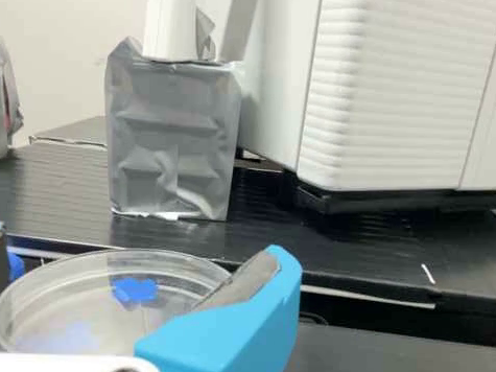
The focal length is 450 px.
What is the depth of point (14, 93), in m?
0.515
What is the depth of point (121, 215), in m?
0.345
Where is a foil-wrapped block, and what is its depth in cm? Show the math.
Position in the image: (172, 133)
Edges: (161, 218), (175, 62)
Size in the image = sqrt((175 - 161)^2 + (218 - 62)^2) = 157 px
Physical size: about 11.5 cm
Depth = focal length * physical size / size in the image = 450 * 11.5 / 157 = 33.0 cm
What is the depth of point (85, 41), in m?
1.025
